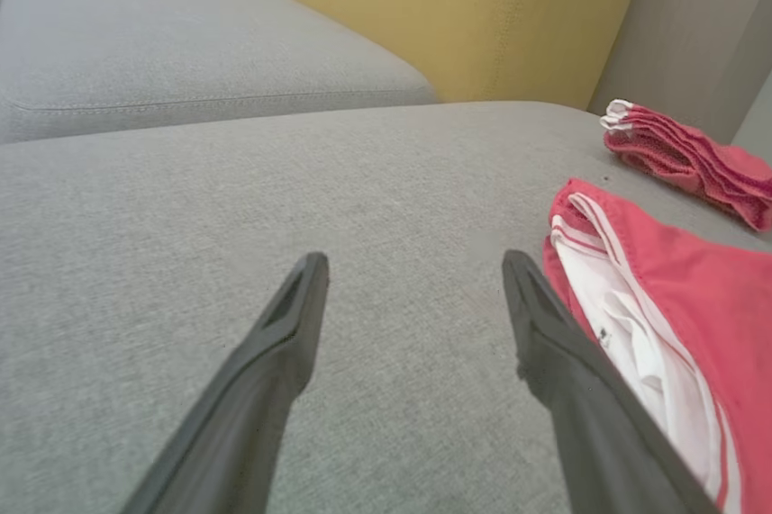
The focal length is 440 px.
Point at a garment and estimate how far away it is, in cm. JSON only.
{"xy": [667, 148], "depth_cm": 35.1}
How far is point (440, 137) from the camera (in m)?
0.368
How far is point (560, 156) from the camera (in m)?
0.376
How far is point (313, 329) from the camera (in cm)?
8.8
